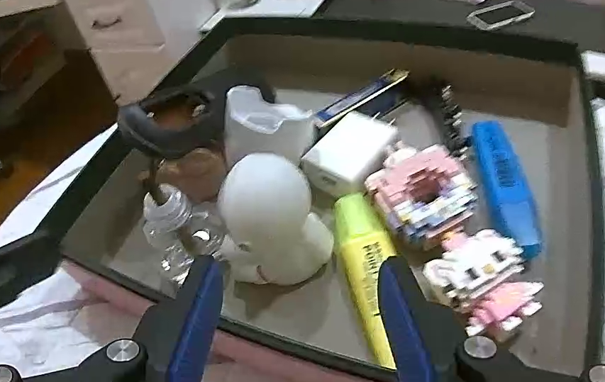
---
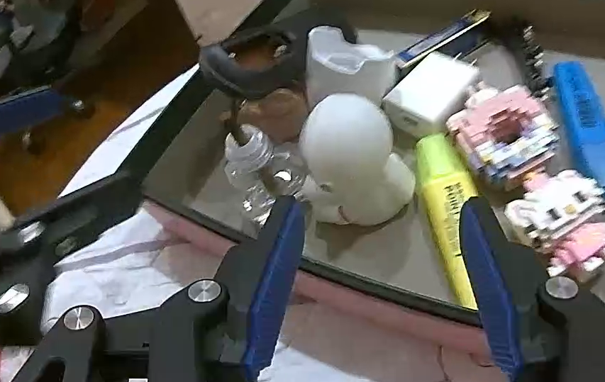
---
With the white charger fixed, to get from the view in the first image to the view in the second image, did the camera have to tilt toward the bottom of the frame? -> yes
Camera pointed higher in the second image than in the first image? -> no
